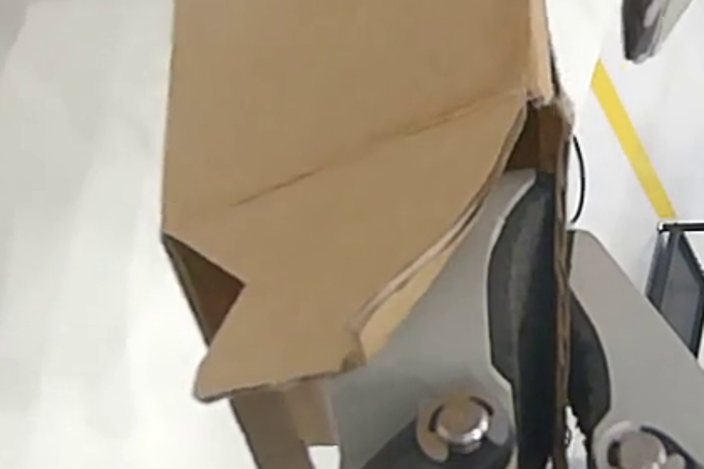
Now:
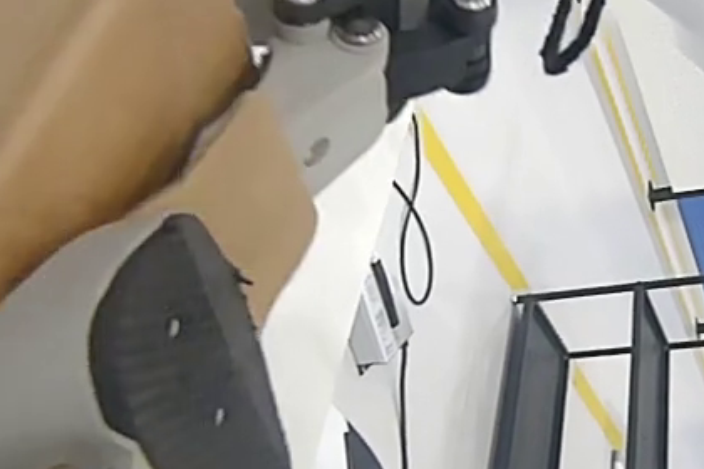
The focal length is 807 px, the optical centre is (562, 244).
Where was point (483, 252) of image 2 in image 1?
[634, 176]
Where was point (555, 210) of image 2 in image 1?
out of view
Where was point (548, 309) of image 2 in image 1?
[693, 239]
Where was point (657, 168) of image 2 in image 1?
out of view
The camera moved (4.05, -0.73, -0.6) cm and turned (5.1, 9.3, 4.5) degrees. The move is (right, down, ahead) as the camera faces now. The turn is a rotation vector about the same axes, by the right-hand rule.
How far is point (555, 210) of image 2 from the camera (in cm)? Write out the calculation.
Same point in image 1: out of view, so can't triangulate
Depth by eye: about 286.6 cm
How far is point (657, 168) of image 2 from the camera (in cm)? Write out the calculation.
Same point in image 1: out of view, so can't triangulate
Depth by eye: about 406.4 cm
